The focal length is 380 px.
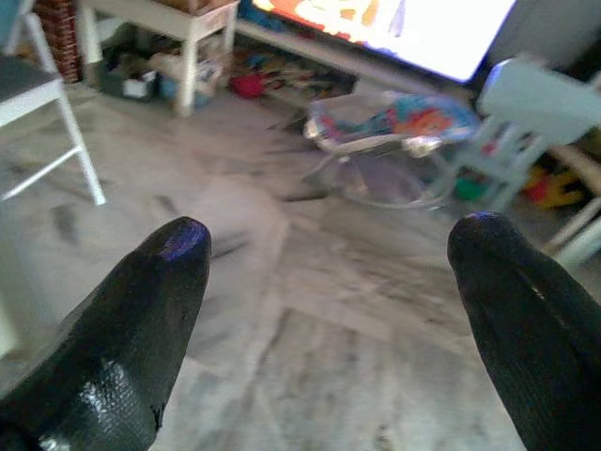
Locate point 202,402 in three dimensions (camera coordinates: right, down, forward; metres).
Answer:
(-0.214, 0.392, 0.819)

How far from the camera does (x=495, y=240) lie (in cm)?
8.8

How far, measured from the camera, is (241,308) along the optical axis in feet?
3.274

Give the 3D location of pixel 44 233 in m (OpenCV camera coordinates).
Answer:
(-0.679, 0.034, 1.003)

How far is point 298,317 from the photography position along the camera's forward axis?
1.024 m

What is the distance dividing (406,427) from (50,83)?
44.68 inches

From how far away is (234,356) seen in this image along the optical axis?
90.3cm

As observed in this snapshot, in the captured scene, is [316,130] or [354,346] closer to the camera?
[354,346]

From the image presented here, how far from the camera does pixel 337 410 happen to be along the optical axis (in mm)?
876

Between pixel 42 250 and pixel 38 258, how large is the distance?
0.092ft

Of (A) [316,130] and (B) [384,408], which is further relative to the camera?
(A) [316,130]

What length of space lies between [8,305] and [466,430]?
1102mm

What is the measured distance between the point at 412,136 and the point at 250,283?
78.6 cm

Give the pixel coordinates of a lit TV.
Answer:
(393, 27)

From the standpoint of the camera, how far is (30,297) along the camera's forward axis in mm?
874

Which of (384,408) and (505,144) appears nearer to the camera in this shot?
(384,408)

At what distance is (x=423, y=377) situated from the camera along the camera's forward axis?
3.257 feet

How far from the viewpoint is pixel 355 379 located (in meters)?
0.939
